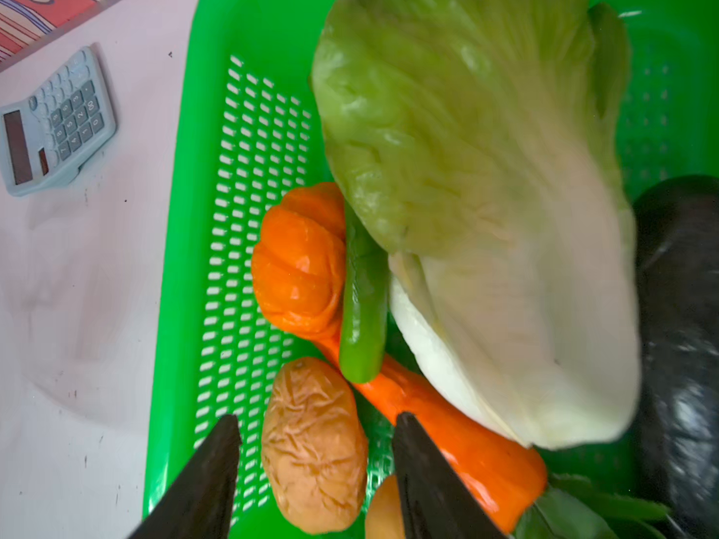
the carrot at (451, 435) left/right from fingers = right 65 mm
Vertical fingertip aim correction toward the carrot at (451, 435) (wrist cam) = down
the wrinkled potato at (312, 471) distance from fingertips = 91 mm
